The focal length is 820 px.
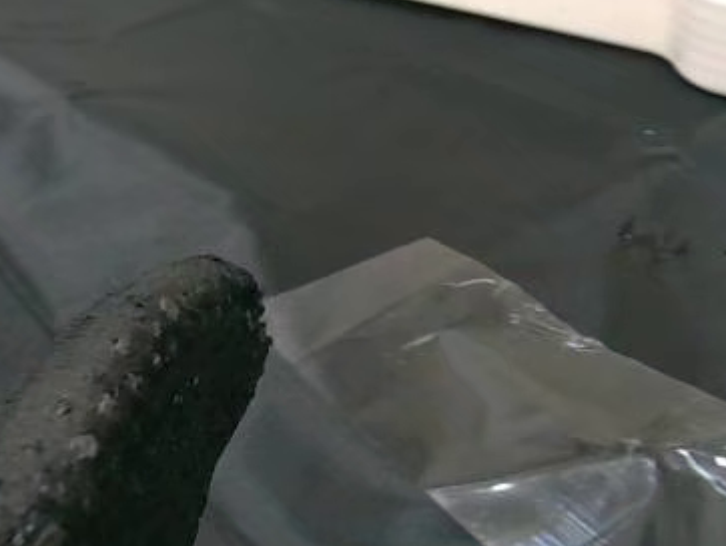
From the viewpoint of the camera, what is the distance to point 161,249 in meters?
0.267

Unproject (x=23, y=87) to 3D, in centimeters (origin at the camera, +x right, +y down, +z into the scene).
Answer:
(-15.6, -8.6, 38.3)

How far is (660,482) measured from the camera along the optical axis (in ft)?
0.549

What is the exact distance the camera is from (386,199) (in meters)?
0.270

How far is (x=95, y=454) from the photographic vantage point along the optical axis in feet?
0.219

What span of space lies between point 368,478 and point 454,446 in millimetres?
20

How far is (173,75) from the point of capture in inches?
14.72

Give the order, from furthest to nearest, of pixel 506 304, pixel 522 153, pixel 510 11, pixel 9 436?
pixel 510 11
pixel 522 153
pixel 506 304
pixel 9 436

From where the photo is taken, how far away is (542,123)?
0.967ft

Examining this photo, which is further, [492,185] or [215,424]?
[492,185]

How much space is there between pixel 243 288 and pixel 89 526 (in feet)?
0.114

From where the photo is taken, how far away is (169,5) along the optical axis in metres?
0.448

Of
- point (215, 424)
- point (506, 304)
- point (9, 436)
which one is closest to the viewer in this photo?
point (9, 436)

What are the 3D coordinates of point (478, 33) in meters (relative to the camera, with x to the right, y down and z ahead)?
(0.053, -0.110, 0.362)

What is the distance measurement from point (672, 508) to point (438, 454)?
0.168 feet

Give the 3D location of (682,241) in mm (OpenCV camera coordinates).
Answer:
(94, -9, 231)

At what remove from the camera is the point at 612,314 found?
211 mm

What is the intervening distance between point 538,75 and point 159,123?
0.157 m

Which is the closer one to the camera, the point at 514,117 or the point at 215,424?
the point at 215,424

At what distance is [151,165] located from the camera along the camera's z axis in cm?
31.2

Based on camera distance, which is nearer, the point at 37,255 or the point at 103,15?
the point at 37,255

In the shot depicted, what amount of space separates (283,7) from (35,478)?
390 mm
